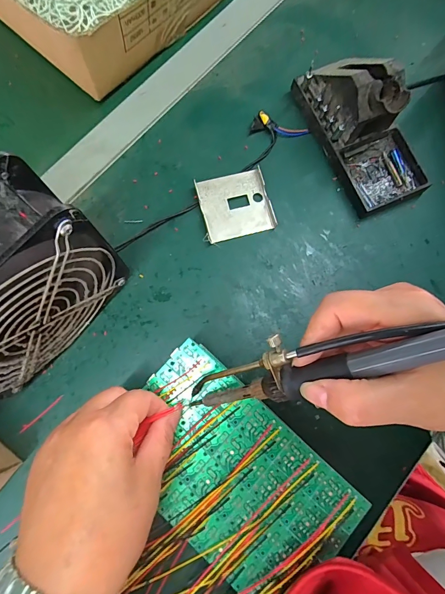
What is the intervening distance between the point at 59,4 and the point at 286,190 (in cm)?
33.0

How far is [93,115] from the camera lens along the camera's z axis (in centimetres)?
38.0

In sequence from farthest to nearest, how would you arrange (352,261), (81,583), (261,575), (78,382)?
(352,261), (78,382), (261,575), (81,583)

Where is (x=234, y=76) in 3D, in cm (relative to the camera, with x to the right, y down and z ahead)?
(1.4, -24.6, 38.7)

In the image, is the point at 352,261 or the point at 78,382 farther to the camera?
the point at 352,261

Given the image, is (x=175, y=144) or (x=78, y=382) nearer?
(x=78, y=382)

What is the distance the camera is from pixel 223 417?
257 mm

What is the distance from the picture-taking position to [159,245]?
340 millimetres

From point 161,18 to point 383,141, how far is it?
263 mm

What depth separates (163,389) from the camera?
0.257m

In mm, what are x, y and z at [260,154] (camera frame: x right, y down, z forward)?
(40, -149, 365)

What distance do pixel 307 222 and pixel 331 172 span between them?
0.062 metres

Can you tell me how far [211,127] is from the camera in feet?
1.207

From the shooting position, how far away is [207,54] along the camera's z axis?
0.391 meters

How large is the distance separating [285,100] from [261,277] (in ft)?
0.668

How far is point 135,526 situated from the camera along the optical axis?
0.174 metres

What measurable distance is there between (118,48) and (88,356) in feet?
0.983

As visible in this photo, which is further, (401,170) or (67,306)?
(401,170)

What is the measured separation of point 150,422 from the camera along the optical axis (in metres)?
0.230

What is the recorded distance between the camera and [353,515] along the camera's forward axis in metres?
0.245

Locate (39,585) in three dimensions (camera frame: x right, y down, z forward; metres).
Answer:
(-0.080, 0.126, 0.152)

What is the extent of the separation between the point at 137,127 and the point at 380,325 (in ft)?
1.059

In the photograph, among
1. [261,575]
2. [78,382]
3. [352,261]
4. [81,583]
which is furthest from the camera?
[352,261]
